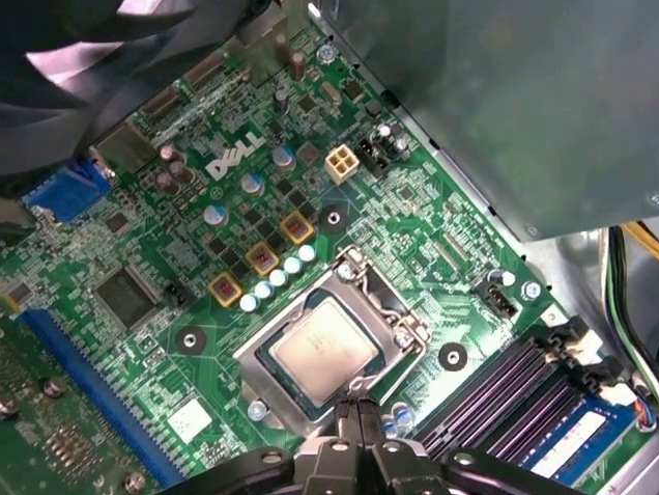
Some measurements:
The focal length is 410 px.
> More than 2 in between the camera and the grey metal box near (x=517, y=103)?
Yes
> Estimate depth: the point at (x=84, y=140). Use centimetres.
11.4 cm
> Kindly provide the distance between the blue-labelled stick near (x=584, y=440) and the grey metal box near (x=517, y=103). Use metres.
0.119 m
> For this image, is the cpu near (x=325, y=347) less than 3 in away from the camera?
No
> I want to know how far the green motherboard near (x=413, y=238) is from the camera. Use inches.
6.8 in
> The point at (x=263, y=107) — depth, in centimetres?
17.3 cm
